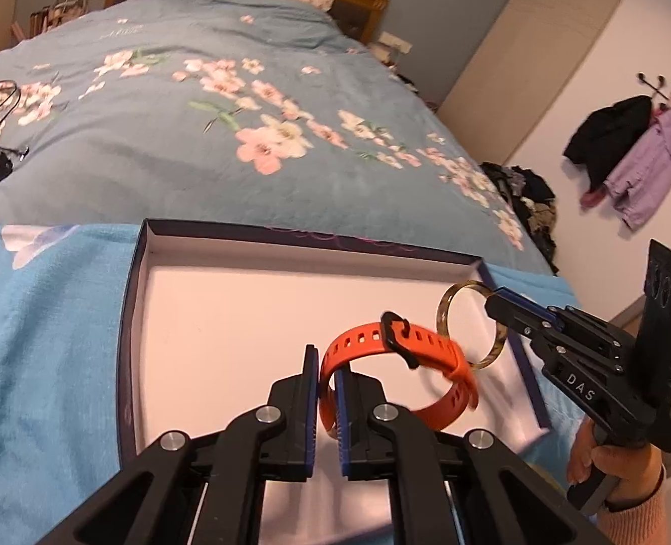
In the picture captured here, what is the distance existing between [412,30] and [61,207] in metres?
2.392

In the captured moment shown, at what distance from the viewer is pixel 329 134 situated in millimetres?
559

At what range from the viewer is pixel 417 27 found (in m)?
1.666

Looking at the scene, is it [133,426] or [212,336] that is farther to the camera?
[212,336]

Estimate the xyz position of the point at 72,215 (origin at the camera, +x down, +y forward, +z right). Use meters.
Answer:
(-0.060, 0.228, -0.270)

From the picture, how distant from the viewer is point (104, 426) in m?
0.110

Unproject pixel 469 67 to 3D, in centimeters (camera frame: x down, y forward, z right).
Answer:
(-165.2, 192.0, 109.9)

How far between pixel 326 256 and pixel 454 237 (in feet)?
1.210

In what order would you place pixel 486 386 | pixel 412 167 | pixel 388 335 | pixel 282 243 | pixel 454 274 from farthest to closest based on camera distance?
pixel 412 167 > pixel 454 274 > pixel 486 386 > pixel 282 243 > pixel 388 335

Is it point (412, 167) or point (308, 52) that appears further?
point (308, 52)

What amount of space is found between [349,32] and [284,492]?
7.216ft

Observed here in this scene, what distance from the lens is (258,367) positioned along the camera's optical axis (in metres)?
0.169

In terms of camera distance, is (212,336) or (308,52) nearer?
(212,336)

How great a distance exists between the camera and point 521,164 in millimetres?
1615

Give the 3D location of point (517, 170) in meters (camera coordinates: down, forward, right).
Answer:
(-0.563, 1.436, 1.016)

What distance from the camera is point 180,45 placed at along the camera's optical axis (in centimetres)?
49.7

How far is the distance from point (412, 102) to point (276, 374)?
3.778 ft

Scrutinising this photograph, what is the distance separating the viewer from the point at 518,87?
5.082ft

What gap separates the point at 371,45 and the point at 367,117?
5.093 ft

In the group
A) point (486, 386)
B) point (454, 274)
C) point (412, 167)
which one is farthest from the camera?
point (412, 167)

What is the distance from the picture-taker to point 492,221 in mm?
665

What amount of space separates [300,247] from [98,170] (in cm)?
26.5

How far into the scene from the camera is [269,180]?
14.64 inches
